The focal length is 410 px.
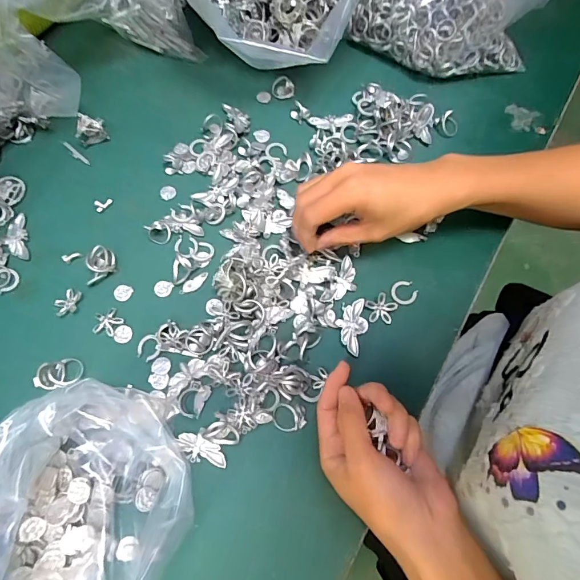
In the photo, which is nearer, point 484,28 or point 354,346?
point 354,346

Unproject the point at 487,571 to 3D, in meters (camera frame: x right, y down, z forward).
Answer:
(0.122, 0.173, 0.250)

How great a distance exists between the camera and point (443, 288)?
1.185 ft

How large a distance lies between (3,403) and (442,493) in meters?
0.337

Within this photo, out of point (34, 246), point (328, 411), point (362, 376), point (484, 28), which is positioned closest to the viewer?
point (328, 411)

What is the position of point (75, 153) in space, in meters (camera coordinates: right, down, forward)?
(-0.218, -0.139, 0.411)

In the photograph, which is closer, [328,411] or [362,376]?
[328,411]

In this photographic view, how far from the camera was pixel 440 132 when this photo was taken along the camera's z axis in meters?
0.422

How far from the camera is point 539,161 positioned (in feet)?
1.072

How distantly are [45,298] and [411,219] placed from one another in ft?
1.043

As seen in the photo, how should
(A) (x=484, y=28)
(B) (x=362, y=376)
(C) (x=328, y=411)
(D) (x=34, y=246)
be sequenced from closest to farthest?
1. (C) (x=328, y=411)
2. (B) (x=362, y=376)
3. (D) (x=34, y=246)
4. (A) (x=484, y=28)

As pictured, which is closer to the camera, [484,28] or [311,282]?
[311,282]

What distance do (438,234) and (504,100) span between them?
0.662ft

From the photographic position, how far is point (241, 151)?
410mm

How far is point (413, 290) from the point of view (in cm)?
36.0

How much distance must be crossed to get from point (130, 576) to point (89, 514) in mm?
51

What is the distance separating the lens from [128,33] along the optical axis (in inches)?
18.11

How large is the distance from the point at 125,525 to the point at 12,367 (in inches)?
6.31

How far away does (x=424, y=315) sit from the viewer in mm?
354

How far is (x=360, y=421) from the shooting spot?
268 millimetres

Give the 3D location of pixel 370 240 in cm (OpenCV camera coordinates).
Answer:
(6.4, -4.0, 32.4)

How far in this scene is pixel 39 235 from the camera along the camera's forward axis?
1.244 ft

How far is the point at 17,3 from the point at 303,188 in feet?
0.963
